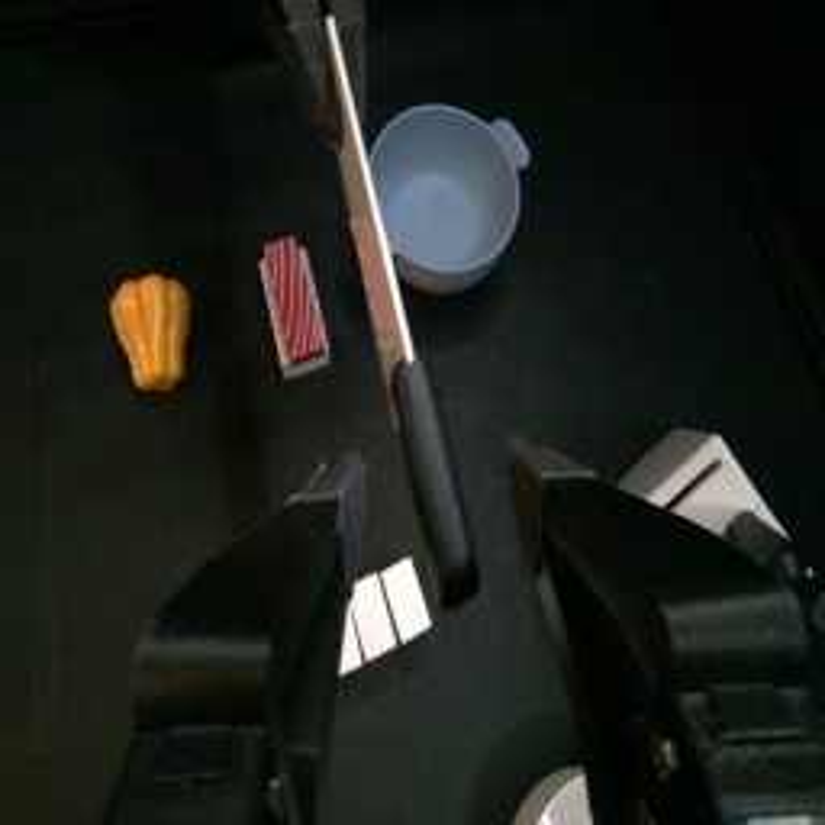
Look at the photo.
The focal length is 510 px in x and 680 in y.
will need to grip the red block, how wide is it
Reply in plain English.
In reality, the red block is 4.4 centimetres wide.
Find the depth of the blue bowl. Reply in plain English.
The depth of the blue bowl is 52.1 centimetres.
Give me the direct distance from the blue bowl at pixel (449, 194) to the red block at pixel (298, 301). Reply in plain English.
In the real scene, the blue bowl and the red block are separated by 18.4 centimetres, point to point.
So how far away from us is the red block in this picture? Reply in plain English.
The photo places the red block at a depth of 44.6 centimetres.
